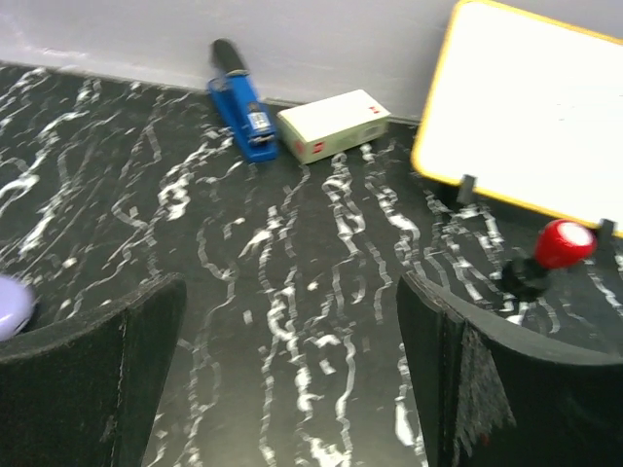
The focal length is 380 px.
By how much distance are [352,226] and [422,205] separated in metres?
0.088

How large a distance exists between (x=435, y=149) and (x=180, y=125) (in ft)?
0.895

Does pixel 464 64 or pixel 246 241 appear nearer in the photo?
pixel 246 241

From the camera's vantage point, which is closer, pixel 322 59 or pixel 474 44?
pixel 474 44

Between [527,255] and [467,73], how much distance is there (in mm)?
201

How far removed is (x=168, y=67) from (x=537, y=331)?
489mm

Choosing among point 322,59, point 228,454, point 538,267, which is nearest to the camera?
point 228,454

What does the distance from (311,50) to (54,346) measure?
46.2cm

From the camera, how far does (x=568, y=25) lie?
41.2cm

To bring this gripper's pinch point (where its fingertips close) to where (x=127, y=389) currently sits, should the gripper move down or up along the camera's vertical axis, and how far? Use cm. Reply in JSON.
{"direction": "down", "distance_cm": 2.3}

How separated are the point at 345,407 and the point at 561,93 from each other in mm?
389

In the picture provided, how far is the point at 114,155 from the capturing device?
37.0cm

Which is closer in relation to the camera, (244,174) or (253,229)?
(253,229)

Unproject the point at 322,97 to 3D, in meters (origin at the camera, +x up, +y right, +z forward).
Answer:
(0.186, 0.014, 0.509)

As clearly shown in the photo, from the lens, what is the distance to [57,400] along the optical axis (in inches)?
2.81

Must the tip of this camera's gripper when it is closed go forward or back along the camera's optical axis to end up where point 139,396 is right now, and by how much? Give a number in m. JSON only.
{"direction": "back", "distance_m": 0.042}

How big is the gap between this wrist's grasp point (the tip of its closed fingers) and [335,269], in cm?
18.4

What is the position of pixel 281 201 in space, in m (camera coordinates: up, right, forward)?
(0.034, -0.029, 0.370)

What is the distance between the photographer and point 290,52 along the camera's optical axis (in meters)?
0.462

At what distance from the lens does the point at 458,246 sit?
373mm

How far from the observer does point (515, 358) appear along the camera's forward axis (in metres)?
0.069

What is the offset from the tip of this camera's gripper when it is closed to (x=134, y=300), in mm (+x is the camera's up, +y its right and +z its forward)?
(-1, -43, -40)

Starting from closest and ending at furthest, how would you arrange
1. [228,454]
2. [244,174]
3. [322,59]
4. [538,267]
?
[228,454] < [538,267] < [244,174] < [322,59]

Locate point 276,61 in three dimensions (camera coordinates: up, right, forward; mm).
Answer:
(216, -44, 471)

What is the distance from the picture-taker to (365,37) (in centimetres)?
45.2

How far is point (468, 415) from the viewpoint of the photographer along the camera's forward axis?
87mm

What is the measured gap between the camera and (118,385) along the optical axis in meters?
0.095
